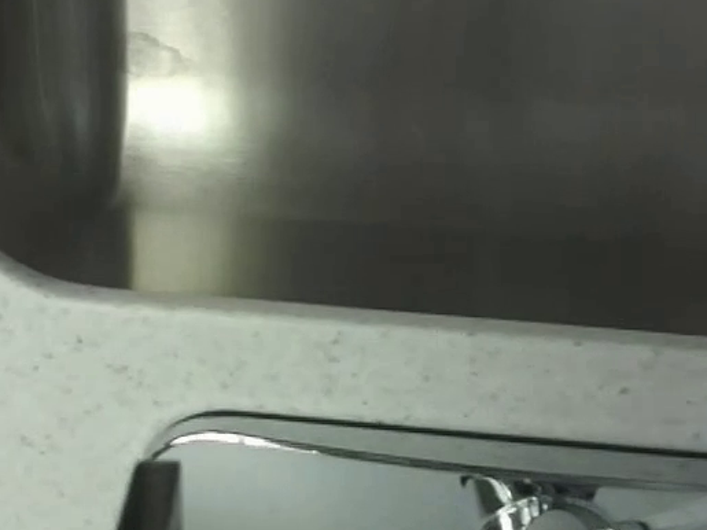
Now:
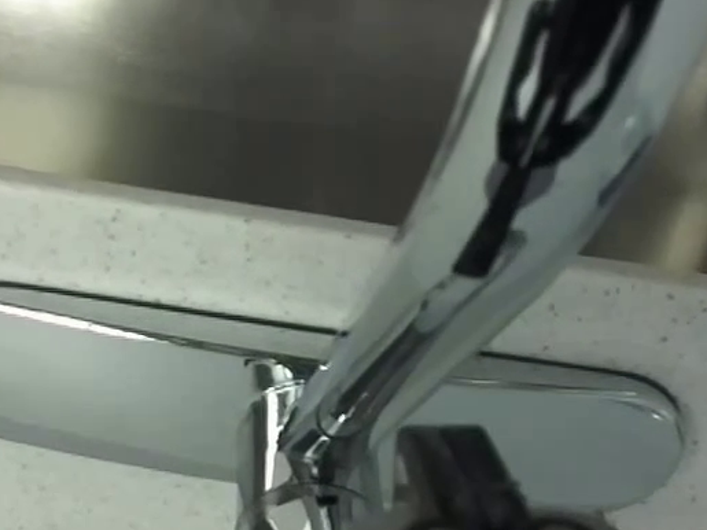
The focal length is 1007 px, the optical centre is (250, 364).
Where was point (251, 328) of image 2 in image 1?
[477, 444]
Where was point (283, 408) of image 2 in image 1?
[519, 529]
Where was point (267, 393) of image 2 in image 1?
[499, 513]
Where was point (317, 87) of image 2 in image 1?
[502, 193]
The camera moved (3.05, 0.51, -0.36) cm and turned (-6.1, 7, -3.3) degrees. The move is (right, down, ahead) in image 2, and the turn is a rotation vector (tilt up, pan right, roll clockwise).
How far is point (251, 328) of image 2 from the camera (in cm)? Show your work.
In image 1: (477, 444)
Lens distortion: small
Corrected for the turn = (477, 444) rotated by (6.1, -7, 3.3) degrees = (348, 345)
Parallax in x = 348 - 251 = 97 px
Pixels from centre = 348 - 250 = 98 px
Depth = (focal length × move right - pixels from centre × move ahead) / parallax = (1007 × 3.05 - 98 × (-0.36)) / 97 = (3071.35 - (-35.28)) / 97 = 3106.63 / 97 = 32.0 cm
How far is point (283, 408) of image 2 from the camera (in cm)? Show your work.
In image 1: (519, 529)
Lens distortion: small
Corrected for the turn = (519, 529) rotated by (6.1, -7, 3.3) degrees = (382, 429)
Parallax in x = 382 - 283 = 99 px
Pixels from centre = 382 - 250 = 132 px
Depth = (focal length × move right - pixels from centre × move ahead) / parallax = (1007 × 3.05 - 132 × (-0.36)) / 99 = (3071.35 - (-47.52)) / 99 = 3118.87 / 99 = 31.5 cm
